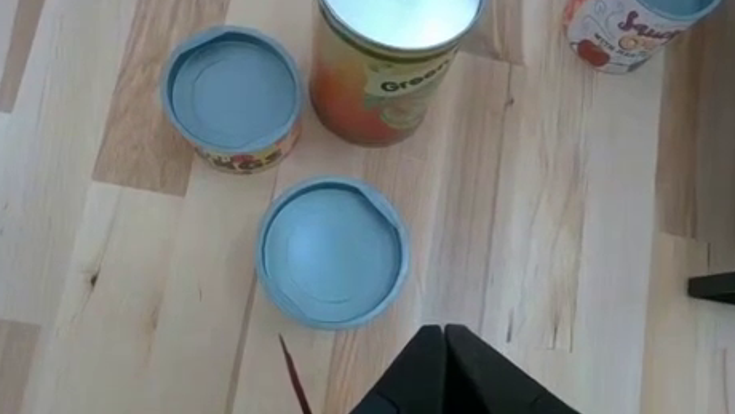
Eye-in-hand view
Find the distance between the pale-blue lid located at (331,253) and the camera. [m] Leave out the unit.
0.227
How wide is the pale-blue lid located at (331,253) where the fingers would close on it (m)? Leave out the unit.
0.064
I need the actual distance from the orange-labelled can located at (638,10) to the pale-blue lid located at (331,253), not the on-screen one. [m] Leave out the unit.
0.203
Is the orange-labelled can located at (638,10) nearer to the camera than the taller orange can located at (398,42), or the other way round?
taller orange can
